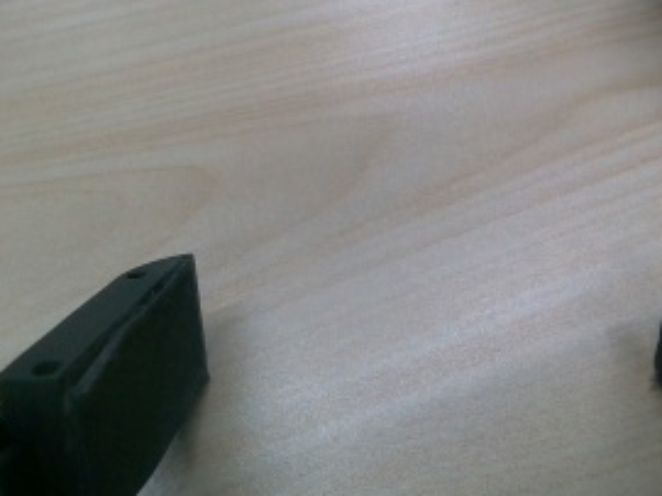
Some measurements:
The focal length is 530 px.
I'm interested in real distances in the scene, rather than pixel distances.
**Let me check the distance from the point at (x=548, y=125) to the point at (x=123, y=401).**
I get 10.8 centimetres.

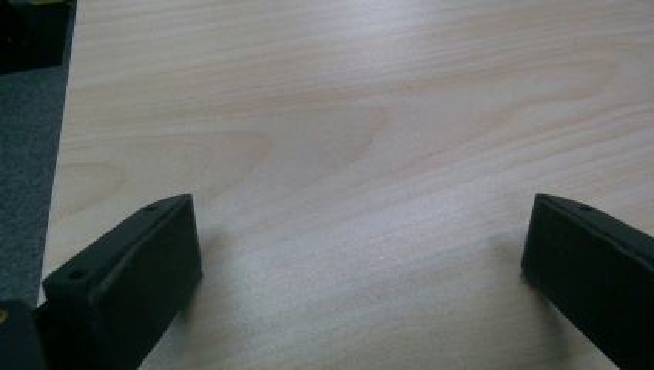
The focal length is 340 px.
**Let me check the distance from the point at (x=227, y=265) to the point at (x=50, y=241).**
I get 5.5 centimetres.

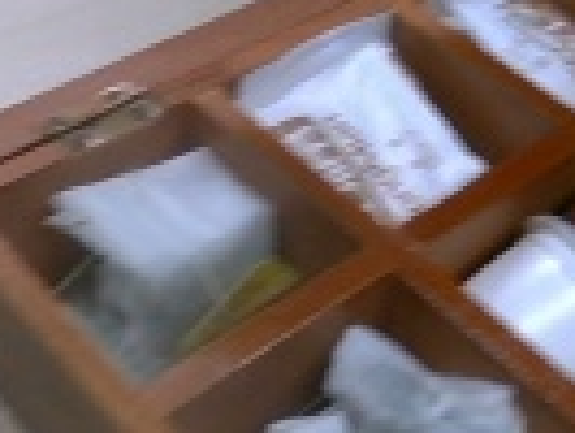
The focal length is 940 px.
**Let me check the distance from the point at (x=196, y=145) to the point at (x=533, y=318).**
I get 8.3 centimetres.

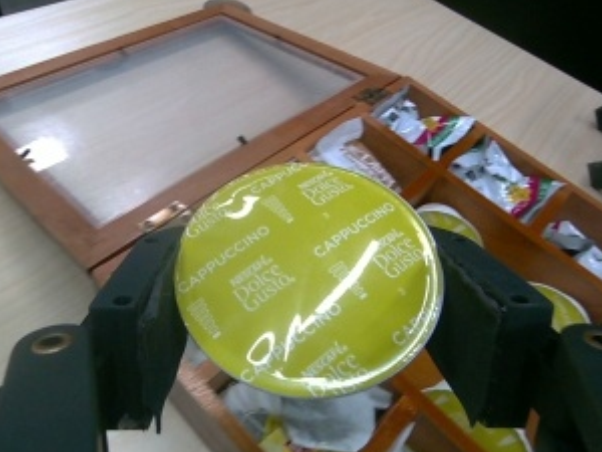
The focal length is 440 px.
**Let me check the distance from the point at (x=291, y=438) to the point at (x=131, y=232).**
I get 11.3 centimetres.

